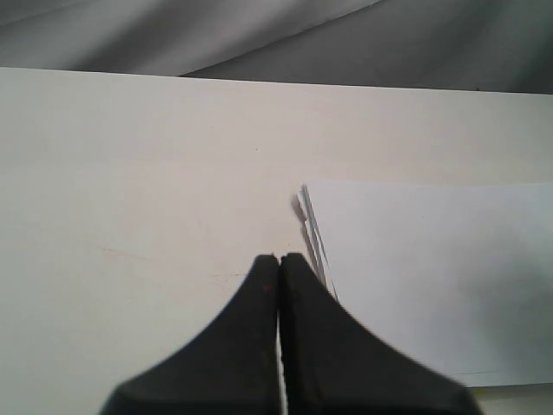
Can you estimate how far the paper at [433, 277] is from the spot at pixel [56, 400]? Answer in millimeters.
Approximately 286 mm.
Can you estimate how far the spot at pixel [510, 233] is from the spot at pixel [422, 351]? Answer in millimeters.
Approximately 188 mm.
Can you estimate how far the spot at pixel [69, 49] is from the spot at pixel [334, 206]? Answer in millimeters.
Approximately 716 mm.
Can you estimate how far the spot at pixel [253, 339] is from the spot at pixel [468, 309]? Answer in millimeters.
Approximately 313 mm.
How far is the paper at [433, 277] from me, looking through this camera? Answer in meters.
Approximately 0.364 m.
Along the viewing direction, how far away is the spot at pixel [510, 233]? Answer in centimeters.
Approximately 42.4 cm.
